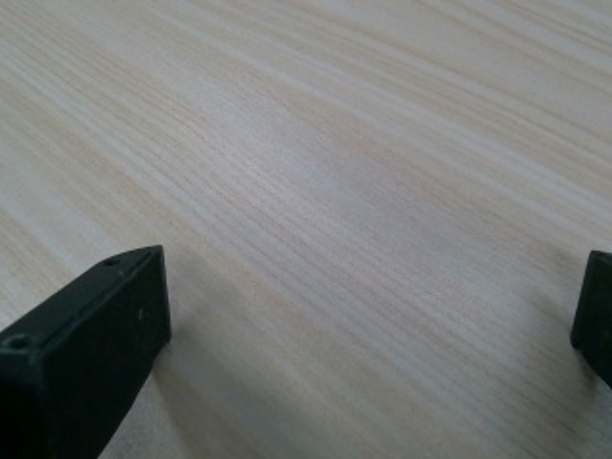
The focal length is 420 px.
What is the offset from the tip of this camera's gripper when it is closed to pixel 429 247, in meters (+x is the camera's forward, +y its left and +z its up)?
(-0.006, -0.017, 0.002)

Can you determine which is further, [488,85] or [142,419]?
[488,85]

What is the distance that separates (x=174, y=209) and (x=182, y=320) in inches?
1.22

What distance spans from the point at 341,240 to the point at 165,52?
0.301ft

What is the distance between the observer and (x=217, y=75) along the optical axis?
137 millimetres

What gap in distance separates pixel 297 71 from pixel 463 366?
101mm

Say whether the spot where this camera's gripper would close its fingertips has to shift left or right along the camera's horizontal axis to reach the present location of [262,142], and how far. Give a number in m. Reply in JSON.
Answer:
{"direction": "left", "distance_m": 0.027}

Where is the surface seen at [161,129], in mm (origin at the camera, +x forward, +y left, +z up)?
(128, 43, 30)

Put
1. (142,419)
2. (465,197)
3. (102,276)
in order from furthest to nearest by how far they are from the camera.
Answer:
1. (465,197)
2. (142,419)
3. (102,276)

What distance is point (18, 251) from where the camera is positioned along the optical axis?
112 millimetres

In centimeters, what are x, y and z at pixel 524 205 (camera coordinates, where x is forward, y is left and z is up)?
(11.0, -6.0, 0.7)

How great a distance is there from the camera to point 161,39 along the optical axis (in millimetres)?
146

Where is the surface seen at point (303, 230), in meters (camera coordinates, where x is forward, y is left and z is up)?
(0.110, 0.001, 0.000)

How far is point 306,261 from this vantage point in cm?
10.6

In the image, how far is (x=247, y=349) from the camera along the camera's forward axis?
9.7cm

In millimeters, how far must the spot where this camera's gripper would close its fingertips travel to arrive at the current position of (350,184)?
19

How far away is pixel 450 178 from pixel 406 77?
0.040 meters

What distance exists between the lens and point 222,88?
5.27 inches

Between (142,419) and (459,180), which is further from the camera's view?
(459,180)

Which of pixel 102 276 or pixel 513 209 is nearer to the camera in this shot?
pixel 102 276

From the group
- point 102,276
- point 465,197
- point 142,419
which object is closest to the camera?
point 102,276

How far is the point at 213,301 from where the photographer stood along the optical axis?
10.2cm

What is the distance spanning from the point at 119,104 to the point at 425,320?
0.367 ft

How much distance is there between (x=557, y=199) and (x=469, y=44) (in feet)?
0.208

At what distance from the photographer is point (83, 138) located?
128 mm

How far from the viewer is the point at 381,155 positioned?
0.119 metres

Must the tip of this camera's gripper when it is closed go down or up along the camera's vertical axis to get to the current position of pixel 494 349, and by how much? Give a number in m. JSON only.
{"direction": "down", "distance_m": 0.021}
